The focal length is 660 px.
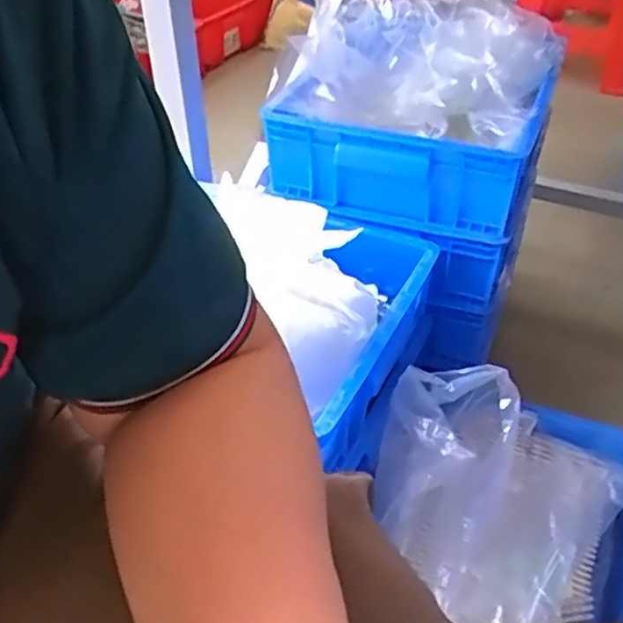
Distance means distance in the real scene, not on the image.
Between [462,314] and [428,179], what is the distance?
0.19 metres

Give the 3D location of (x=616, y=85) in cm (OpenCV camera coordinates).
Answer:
(69.9, -51.8, 151.2)

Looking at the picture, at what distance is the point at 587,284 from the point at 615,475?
1.483 ft

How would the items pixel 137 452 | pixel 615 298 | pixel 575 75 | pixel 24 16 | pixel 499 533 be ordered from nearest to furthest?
pixel 24 16 → pixel 137 452 → pixel 499 533 → pixel 615 298 → pixel 575 75

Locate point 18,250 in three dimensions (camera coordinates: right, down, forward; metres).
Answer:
(-0.097, -0.020, 0.221)

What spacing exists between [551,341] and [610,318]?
0.492 ft

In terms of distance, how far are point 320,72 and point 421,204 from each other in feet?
0.66

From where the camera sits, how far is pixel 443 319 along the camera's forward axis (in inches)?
31.84

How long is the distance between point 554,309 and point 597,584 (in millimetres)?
595

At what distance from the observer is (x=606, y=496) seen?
2.348ft

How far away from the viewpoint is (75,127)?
21.4 cm

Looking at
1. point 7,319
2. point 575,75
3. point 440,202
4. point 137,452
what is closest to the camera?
point 7,319

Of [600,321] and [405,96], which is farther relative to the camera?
[600,321]

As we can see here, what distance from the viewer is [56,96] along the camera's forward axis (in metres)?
0.21

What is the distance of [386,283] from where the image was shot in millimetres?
768

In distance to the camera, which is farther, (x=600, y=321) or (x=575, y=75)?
(x=575, y=75)

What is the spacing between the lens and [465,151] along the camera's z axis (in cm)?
67.6

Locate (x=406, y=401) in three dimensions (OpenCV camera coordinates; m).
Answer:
(0.090, 0.085, 0.623)

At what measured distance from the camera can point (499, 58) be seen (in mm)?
763

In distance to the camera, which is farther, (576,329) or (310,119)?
(576,329)

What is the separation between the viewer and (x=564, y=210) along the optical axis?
1132mm

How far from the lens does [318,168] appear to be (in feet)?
2.44

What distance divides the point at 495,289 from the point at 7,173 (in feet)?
2.25
